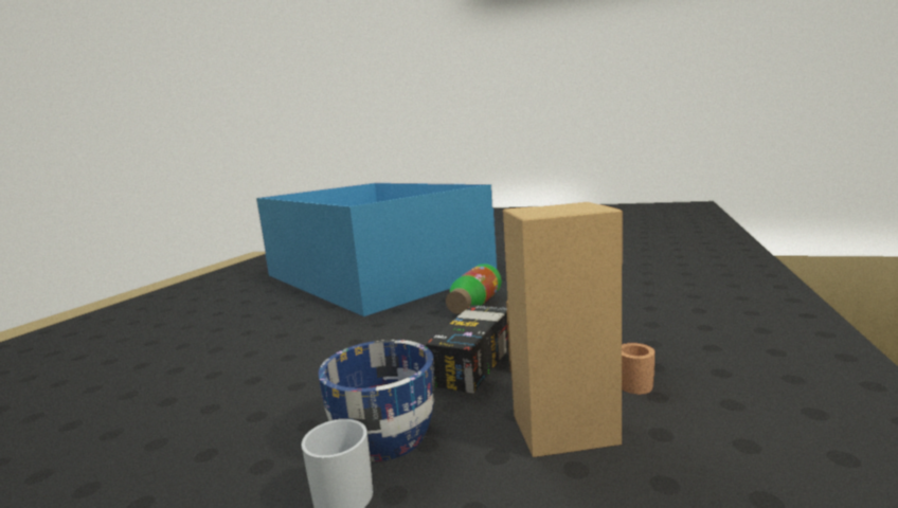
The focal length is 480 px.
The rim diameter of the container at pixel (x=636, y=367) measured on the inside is 2 cm.
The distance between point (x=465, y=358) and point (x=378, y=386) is 12 cm.
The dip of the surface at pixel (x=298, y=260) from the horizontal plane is 90°.
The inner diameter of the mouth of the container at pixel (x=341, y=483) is 4 cm.
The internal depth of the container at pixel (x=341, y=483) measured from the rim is 4 cm.
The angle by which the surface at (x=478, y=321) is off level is 0°.
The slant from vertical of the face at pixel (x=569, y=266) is 0°.
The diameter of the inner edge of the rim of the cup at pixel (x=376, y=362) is 8 cm.
